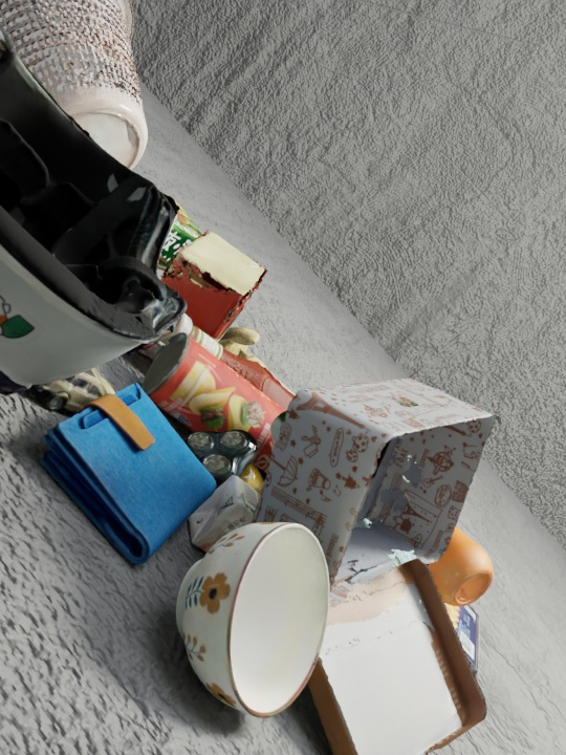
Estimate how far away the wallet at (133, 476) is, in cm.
66.3
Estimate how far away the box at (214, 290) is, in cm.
100.9
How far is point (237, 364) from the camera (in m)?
0.917
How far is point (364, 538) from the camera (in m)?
0.806
